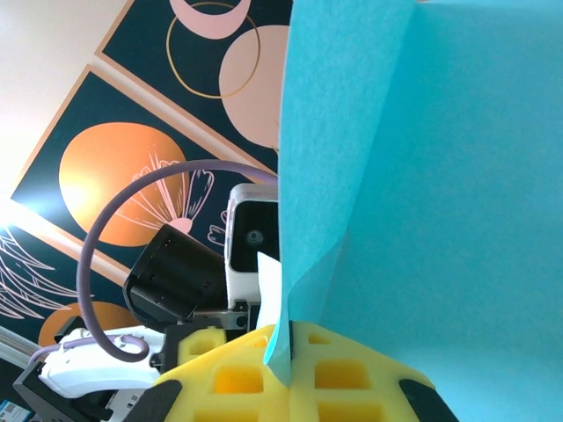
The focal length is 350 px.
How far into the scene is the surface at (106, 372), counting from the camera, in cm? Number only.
35.2
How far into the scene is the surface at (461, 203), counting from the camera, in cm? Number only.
16.6
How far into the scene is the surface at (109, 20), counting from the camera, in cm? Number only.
65.8
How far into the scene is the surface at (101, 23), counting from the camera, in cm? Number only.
65.7
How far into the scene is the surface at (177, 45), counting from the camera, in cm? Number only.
66.8
